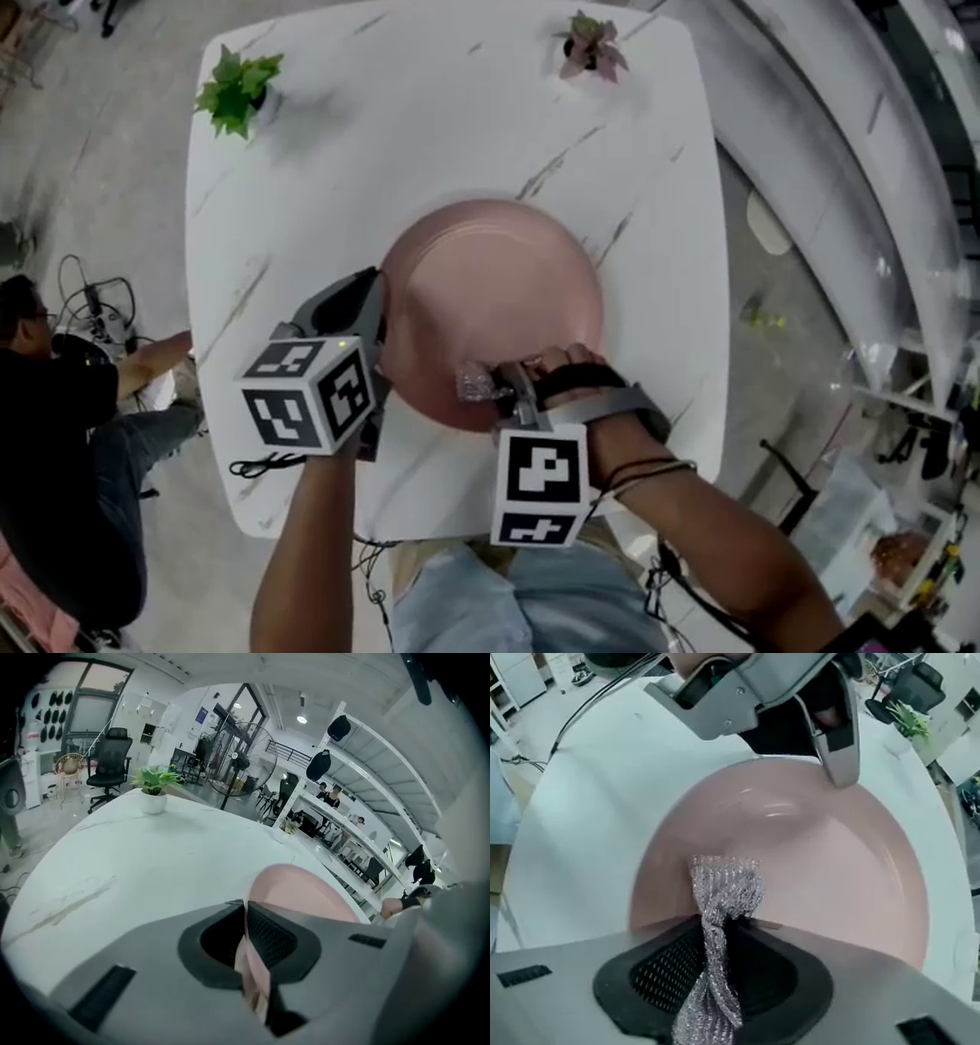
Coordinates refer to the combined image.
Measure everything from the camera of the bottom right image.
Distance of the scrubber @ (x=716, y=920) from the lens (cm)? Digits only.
10.5
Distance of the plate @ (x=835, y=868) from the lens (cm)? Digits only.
16.0
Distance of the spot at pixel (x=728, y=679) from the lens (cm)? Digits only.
7.3
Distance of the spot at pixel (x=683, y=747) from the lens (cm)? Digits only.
17.3
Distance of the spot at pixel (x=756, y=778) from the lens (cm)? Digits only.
14.6
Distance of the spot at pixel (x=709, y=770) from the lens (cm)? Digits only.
17.0
